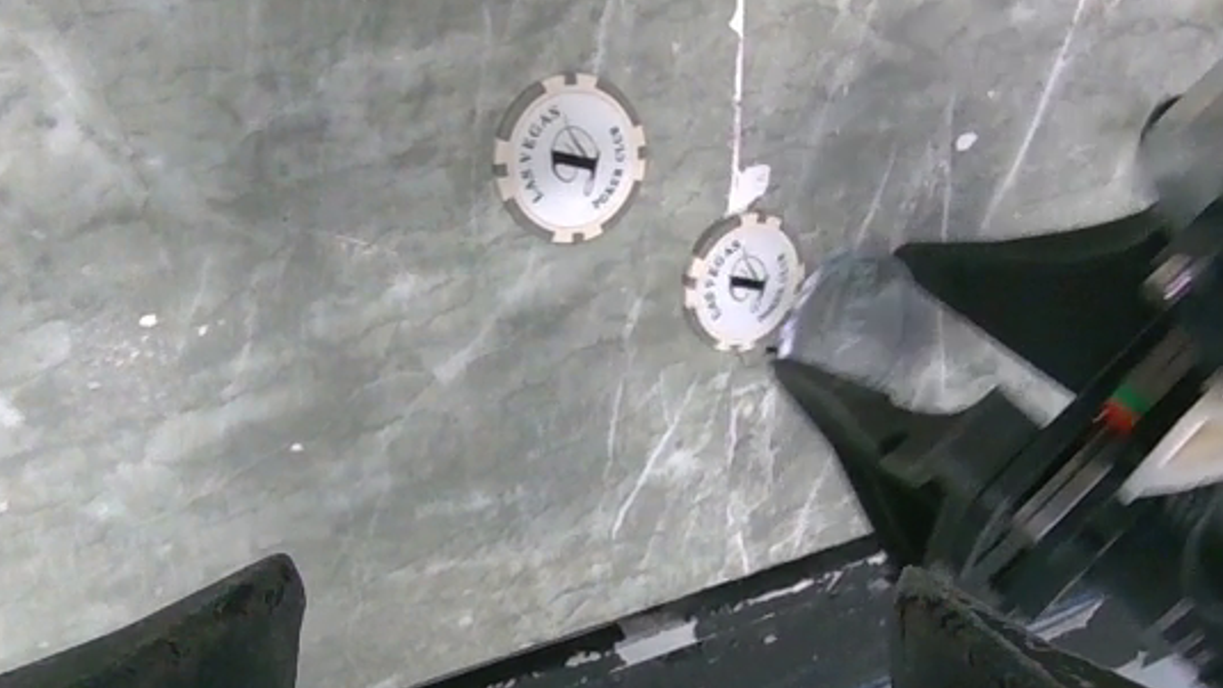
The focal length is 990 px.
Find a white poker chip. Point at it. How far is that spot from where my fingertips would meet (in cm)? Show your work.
Where the fingertips would meet: at (594, 579), depth ~ 14.9 cm
White poker chip: at (568, 165), depth ~ 24.0 cm
Forward = object depth - fingertip depth = 24.0 - 14.9 = 9.1 cm
Right of the fingertips ~ -1.0 cm
Down from the fingertips ~ -9.0 cm
Straight-line distance = sqrt(forward**2 + right**2 + down**2) = sqrt(9.1**2 + (-1.0)**2 + (-9.0)**2) = 12.8 cm
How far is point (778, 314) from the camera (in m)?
0.291
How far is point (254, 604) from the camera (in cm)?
12.8
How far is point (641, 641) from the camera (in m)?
0.319
